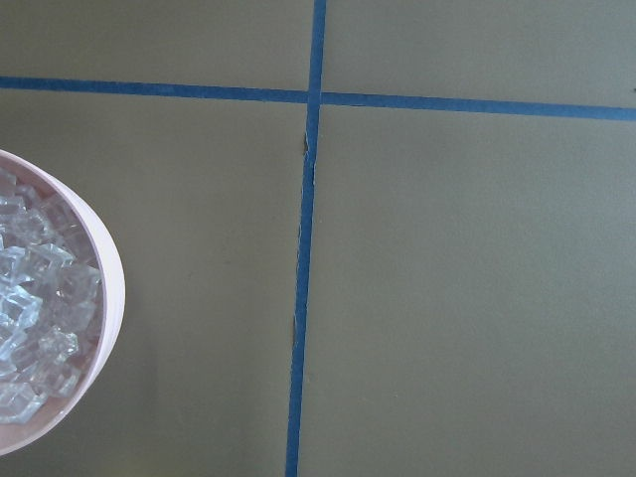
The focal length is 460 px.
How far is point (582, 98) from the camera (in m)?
0.376
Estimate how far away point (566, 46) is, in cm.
37.6
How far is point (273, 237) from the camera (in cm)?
38.1
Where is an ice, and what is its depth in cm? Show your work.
Position in the image: (21, 402)
Opposite edges: (22, 383), (22, 422)
Size in the image = 422 − 383 = 39 px
Actual size ≈ 2.7 cm
Depth = focal length × actual size / size in the image = 460 × 2.7 / 39 = 31.8 cm
